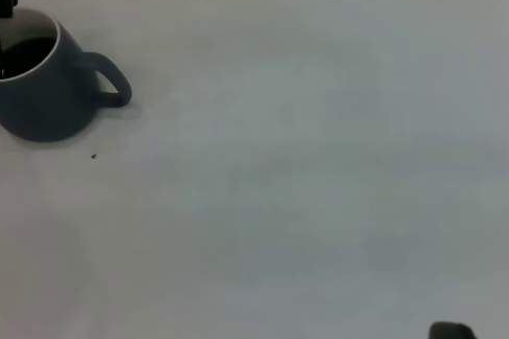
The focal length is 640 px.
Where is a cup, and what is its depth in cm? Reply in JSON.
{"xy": [47, 103], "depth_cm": 52.0}
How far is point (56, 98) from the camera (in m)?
0.53
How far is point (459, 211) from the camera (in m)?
0.52
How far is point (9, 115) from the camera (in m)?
0.52
